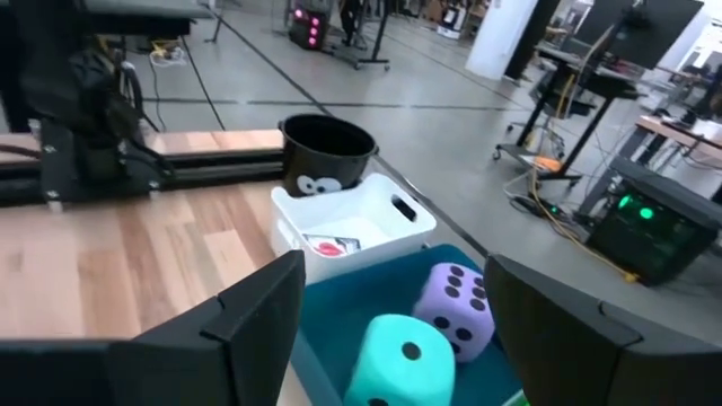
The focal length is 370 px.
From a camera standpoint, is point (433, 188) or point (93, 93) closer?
point (93, 93)

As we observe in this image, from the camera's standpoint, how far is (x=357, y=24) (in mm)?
5162

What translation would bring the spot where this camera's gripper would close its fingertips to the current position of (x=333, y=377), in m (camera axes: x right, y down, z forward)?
(-0.039, 0.153, 0.256)

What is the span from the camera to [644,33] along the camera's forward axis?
8.152 feet

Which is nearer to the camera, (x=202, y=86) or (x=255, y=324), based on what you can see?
(x=255, y=324)

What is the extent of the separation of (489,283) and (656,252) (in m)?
2.891

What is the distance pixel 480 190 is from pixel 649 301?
127.4cm

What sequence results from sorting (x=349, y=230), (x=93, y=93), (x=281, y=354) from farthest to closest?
(x=349, y=230), (x=93, y=93), (x=281, y=354)

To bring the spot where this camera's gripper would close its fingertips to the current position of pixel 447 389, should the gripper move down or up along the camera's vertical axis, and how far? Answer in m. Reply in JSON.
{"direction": "down", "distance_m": 0.131}

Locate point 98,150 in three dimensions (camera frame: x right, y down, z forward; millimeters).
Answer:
(-325, -67, 451)

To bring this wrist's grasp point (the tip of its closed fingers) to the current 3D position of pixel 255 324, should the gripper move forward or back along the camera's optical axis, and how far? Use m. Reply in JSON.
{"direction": "back", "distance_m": 0.039}

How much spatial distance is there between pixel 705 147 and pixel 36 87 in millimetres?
3010

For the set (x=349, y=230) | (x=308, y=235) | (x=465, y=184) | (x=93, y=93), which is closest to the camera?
(x=93, y=93)

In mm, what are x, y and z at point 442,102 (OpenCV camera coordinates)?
(1036, -1311, 4683)

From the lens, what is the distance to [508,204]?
2816 millimetres

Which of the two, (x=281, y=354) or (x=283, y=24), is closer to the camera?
(x=281, y=354)

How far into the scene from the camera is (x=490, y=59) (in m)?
5.855

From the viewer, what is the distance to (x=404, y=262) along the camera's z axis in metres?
0.448

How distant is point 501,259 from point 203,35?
204.04 inches

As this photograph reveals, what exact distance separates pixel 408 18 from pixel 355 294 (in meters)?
7.542

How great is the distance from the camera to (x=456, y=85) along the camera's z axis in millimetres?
5380

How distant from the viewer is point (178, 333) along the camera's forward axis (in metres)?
0.060

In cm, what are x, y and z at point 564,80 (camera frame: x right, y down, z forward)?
(173.8, -106.4, 312.6)

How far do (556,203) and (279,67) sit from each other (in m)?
3.166

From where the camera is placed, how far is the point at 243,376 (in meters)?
0.066

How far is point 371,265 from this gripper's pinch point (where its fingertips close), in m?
0.310

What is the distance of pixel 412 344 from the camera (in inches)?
12.65
